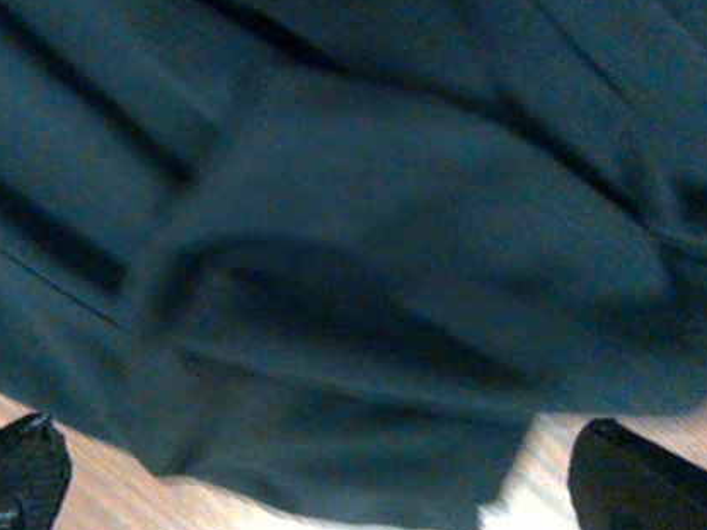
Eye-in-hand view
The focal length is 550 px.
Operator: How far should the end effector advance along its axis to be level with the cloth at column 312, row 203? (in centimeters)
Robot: 10.9 cm or so.
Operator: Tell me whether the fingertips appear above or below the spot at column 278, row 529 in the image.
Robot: The fingertips appear above the spot at column 278, row 529 in the image.
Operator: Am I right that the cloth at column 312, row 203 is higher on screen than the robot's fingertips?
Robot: Yes.
